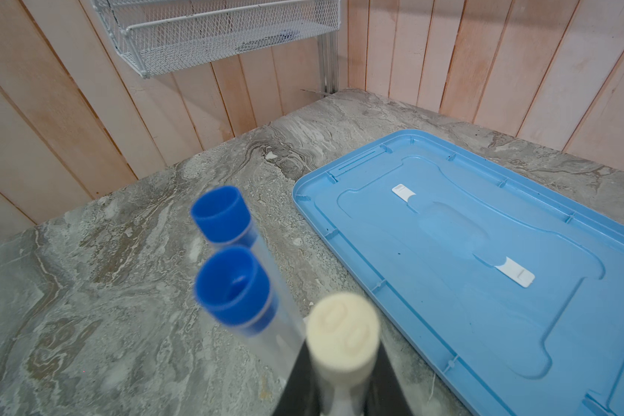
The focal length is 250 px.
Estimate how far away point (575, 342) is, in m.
0.189
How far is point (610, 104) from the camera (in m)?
0.324
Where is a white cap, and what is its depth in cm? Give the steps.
Position in the image: (346, 312)
Endpoints: (306, 339), (379, 339)
Apparent size = 379 - 306 = 73 px
Actual size: about 1.4 cm
Depth = focal length * actual size / apparent size = 250 * 1.4 / 73 = 4.8 cm
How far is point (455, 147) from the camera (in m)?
0.369
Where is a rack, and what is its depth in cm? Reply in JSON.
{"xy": [177, 23], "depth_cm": 28.6}
